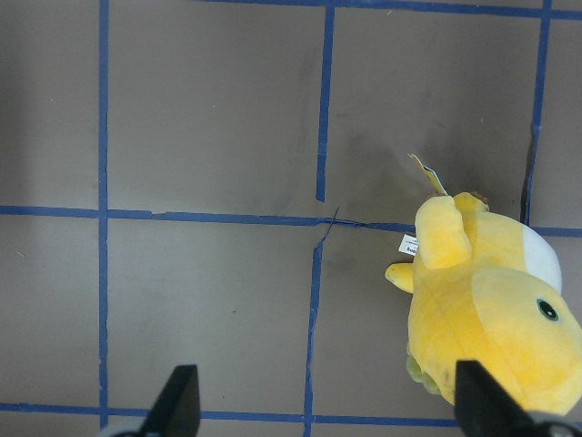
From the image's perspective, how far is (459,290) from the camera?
302 mm

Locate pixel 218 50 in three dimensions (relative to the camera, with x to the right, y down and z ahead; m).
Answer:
(-0.079, -0.182, 0.454)

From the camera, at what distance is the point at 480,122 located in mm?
464

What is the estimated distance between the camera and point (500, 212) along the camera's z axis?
0.473 metres

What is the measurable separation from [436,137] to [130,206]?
1.139 ft

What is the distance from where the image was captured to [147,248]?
474 millimetres

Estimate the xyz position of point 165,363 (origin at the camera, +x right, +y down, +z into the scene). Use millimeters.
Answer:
(-147, 166, 487)

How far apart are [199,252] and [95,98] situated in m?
0.201

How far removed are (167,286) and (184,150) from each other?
0.153 m

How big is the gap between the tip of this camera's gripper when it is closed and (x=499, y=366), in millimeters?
163

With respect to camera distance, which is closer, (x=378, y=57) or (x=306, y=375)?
(x=378, y=57)

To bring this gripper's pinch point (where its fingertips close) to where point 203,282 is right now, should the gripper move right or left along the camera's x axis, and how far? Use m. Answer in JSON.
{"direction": "left", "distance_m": 0.113}

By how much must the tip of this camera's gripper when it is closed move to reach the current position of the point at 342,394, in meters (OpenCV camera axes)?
(0.046, 0.146, 0.332)

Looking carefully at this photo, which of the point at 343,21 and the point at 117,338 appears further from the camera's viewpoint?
the point at 117,338

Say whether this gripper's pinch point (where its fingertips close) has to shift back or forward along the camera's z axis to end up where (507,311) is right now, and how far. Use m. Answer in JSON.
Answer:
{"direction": "forward", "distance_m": 0.116}

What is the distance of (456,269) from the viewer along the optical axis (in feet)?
1.063

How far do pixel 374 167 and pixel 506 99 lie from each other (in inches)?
6.38

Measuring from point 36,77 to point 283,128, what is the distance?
10.70 inches

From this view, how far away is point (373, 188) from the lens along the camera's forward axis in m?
0.470

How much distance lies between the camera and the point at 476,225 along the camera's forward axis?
0.358m

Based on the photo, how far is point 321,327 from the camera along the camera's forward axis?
19.08 inches

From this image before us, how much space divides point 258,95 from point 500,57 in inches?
10.46

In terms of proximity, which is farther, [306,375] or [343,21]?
[306,375]

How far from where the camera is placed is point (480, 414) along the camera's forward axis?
125 millimetres

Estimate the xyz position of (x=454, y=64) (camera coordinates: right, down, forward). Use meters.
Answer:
(0.176, -0.169, 0.457)
